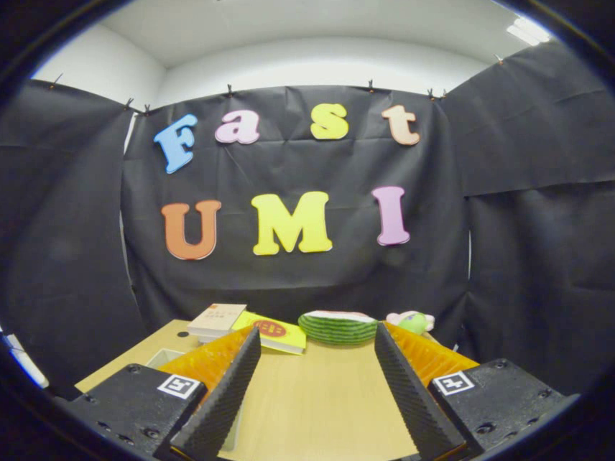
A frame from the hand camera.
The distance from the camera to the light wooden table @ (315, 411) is 16 inches.
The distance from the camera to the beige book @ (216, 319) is 32 inches.
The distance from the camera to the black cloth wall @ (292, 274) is 42 inches.
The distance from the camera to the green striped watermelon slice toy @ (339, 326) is 29 inches.
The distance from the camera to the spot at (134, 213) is 41 inches.
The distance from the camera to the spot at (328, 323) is 30 inches.
